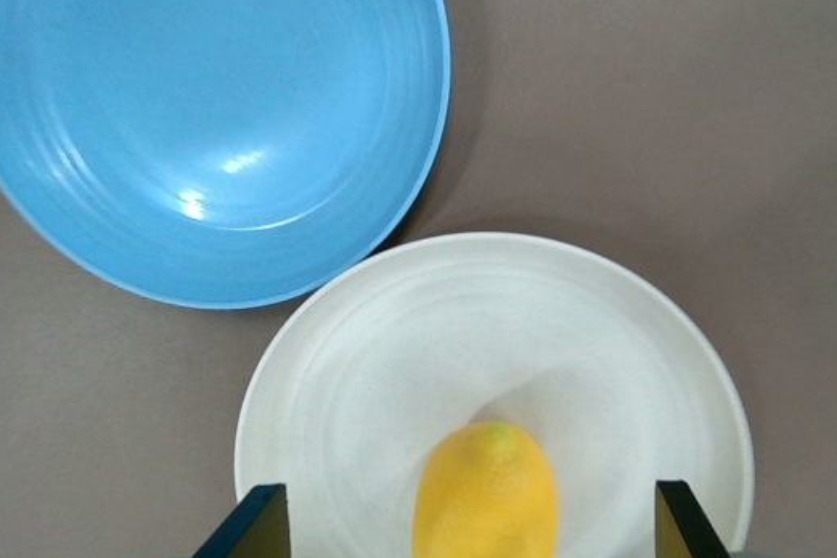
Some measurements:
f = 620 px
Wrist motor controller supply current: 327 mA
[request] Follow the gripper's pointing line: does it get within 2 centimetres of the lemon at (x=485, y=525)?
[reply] No
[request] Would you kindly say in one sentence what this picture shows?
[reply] The picture shows a lemon on a white plate next to a blue plate, with a gripper's fingers at the bottom edge.
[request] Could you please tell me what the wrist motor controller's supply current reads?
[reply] The wrist motor controller's supply current reads 327 mA.
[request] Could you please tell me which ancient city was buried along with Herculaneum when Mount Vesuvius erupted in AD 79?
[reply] Pompeii was buried along with Herculaneum in that eruption.
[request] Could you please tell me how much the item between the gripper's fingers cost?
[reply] I'm sorry, but I can't tell its price from a photo.
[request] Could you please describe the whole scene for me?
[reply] Two round plates, one blue and one white, sit on a plain brownish-grey surface. A yellow lemon rests on the white plate, while the blue plate looks empty. The tips of two gripper fingers are visible along the bottom edge of the photo.
